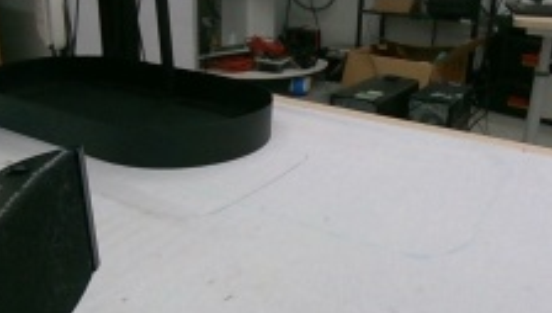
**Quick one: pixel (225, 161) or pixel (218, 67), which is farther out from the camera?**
pixel (218, 67)

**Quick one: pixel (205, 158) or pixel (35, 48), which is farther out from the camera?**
pixel (35, 48)

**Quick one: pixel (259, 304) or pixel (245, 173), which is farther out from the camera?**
pixel (245, 173)

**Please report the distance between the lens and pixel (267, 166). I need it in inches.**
about 14.8 inches

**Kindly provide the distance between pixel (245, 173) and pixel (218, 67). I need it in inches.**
about 114.7 inches

